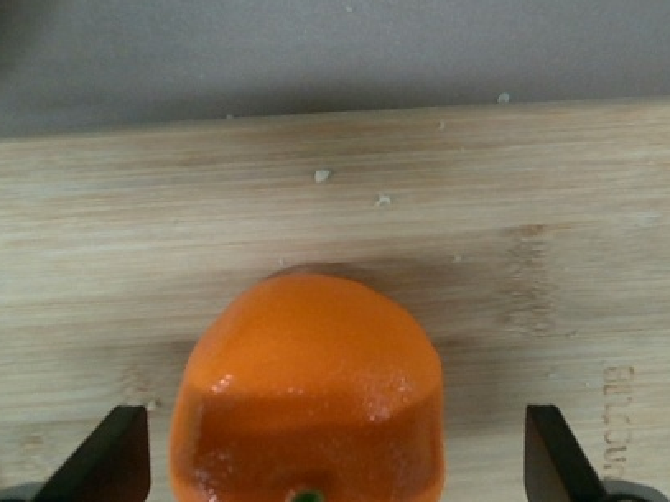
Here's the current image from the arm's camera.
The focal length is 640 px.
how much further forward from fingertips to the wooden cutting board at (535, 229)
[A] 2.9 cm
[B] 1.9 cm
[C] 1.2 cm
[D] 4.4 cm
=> [A] 2.9 cm
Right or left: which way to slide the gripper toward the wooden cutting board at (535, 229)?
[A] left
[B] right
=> [B] right
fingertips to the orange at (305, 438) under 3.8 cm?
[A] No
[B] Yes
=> [B] Yes
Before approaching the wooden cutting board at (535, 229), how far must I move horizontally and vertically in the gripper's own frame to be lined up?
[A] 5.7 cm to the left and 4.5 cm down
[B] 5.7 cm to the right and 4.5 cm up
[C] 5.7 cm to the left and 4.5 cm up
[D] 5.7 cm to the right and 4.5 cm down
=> [B] 5.7 cm to the right and 4.5 cm up
